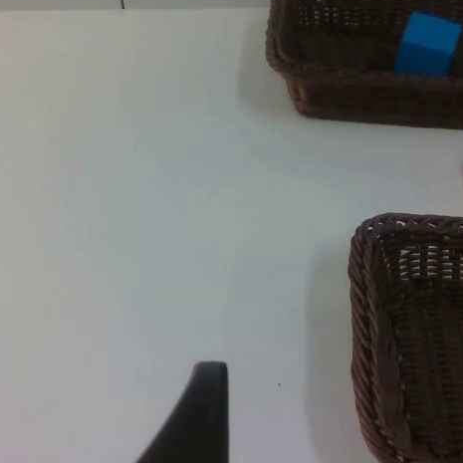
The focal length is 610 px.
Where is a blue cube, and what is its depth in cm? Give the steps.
Location: (427, 46)
Edge pixels: (401, 40), (453, 55)
Apparent span = sqrt((453 - 401)^2 + (55 - 40)^2) = 54 px
Actual span: about 4.9 cm
Distance = focal length * actual span / apparent span = 610 * 4.9 / 54 = 55.4 cm
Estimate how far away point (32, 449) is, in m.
0.395
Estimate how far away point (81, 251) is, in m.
0.500
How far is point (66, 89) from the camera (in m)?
0.642
